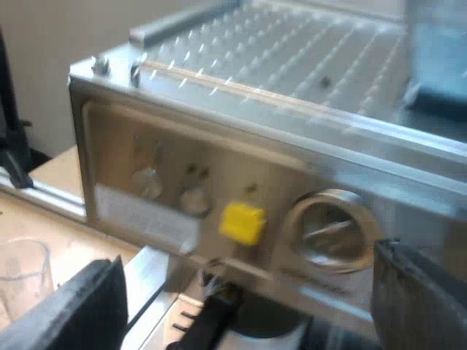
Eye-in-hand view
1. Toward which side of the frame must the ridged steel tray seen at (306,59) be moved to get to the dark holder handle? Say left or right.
left
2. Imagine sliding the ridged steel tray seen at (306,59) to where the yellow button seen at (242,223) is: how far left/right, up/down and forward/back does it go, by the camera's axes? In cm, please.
left: 4.4 centimetres, down: 10.6 centimetres and back: 7.1 centimetres
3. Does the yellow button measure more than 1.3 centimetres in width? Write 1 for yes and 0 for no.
1
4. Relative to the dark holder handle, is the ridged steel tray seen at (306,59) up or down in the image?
up
